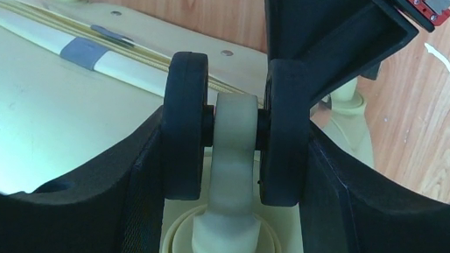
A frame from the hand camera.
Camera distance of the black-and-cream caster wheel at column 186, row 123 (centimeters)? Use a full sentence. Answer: The distance from the camera to the black-and-cream caster wheel at column 186, row 123 is 11.2 cm.
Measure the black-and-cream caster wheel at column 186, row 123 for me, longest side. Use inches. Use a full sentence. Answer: Lengthwise, the black-and-cream caster wheel at column 186, row 123 comes in at around 1.8 in.
